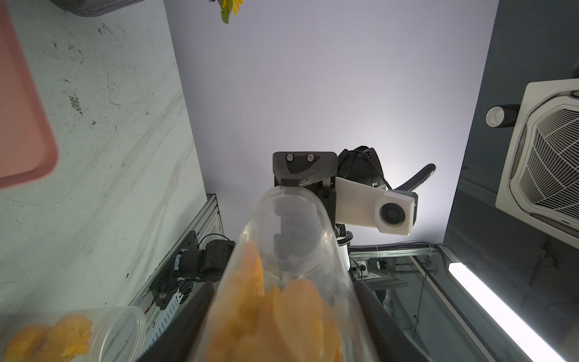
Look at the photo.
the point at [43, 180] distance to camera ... 25.7 cm
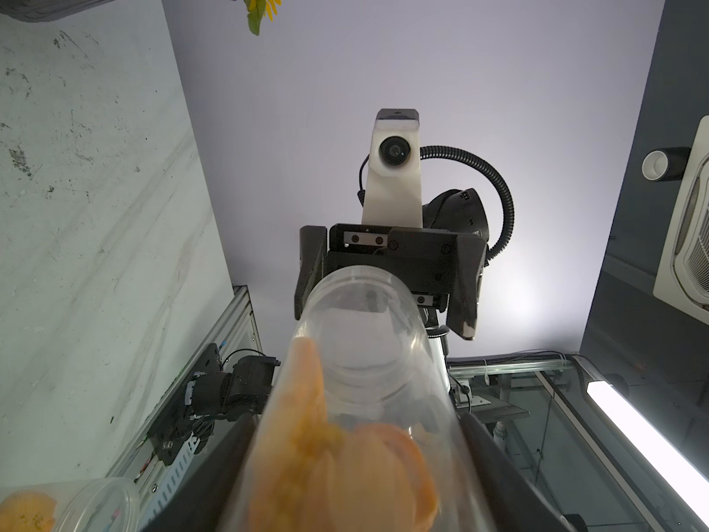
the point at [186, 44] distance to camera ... 59.6 cm
